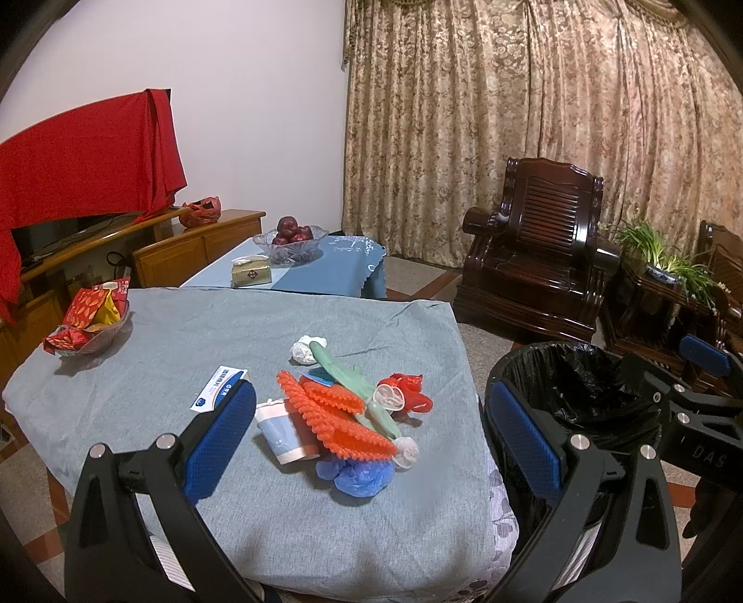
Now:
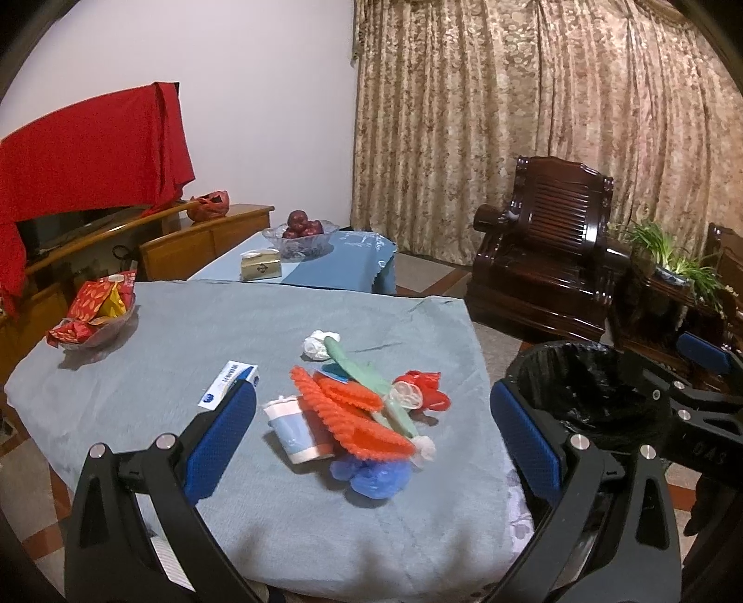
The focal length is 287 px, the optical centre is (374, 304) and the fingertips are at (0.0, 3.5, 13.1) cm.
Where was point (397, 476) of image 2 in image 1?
[379, 475]
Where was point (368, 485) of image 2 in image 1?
[351, 484]
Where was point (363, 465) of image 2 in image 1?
[346, 465]
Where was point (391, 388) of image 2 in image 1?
[374, 391]
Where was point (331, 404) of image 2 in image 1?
[314, 407]
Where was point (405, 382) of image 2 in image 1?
[387, 385]
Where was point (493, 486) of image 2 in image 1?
[475, 486]
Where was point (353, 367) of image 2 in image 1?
[338, 371]
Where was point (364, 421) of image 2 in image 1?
[347, 422]
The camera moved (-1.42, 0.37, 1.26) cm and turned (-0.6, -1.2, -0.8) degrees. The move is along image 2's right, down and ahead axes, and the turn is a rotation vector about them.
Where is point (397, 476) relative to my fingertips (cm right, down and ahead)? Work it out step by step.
Match in image 1: (379, 475)
Lens distortion: too large to triangulate
Depth by eye ≈ 24.6 cm
Right of the camera ≈ 2.3 cm
Down from the camera ≈ 17.0 cm
From the fingertips = (right, down, depth) - fingertips = (2.3, 17.0, 24.6) - (0.0, 3.5, 13.1) = (2.3, 13.5, 11.5) cm
Between the fingers? no
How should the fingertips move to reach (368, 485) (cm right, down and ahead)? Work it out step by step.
Match in image 1: (351, 484)
Lens distortion: too large to triangulate
Depth by eye ≈ 23.4 cm
Right of the camera ≈ -0.5 cm
Down from the camera ≈ 17.2 cm
From the fingertips = (right, down, depth) - fingertips = (-0.5, 17.2, 23.4) - (0.0, 3.5, 13.1) = (-0.5, 13.7, 10.3) cm
Between the fingers? no
